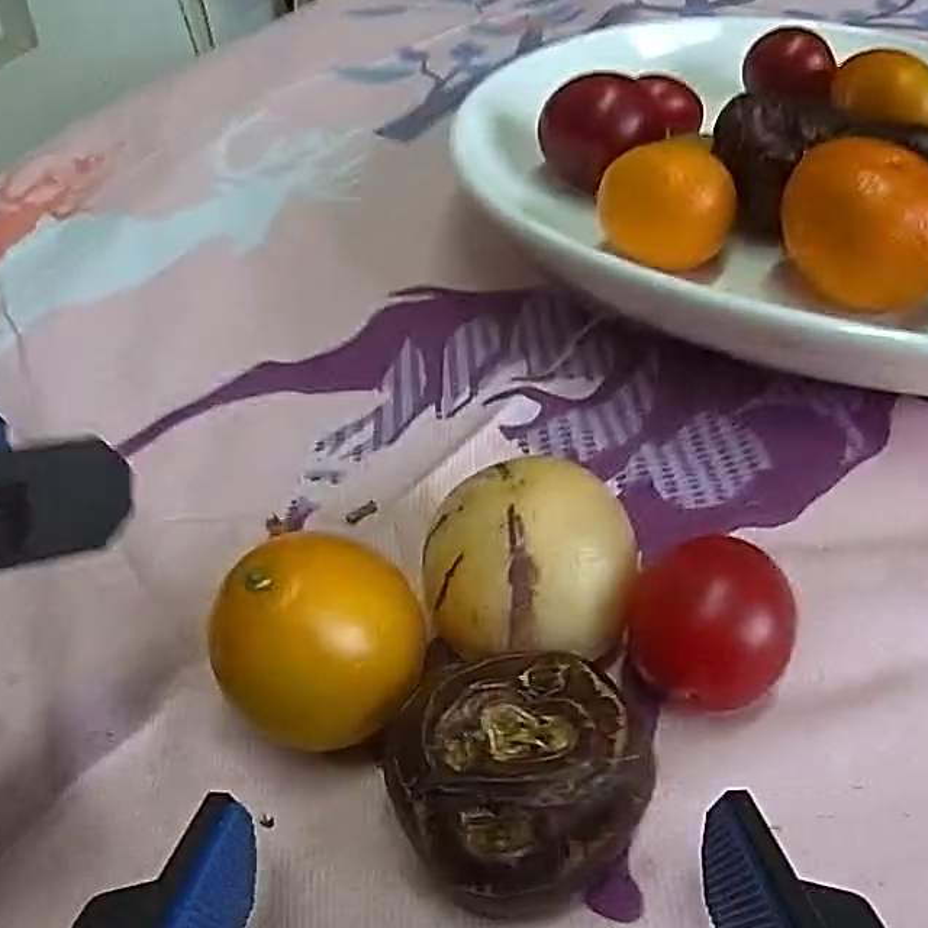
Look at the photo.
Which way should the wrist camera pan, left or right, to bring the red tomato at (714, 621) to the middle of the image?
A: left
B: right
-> B
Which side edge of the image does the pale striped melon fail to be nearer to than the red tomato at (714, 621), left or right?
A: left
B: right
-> B
